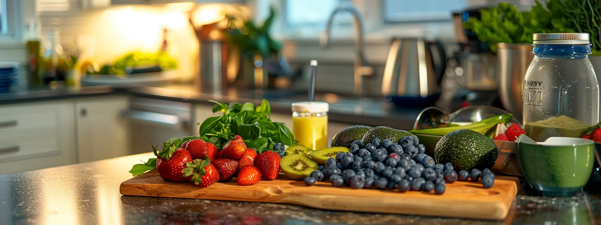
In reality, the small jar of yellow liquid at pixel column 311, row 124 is 6 cm wide.
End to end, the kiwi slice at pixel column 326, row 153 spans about 5 cm.
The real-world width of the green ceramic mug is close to 9 cm.
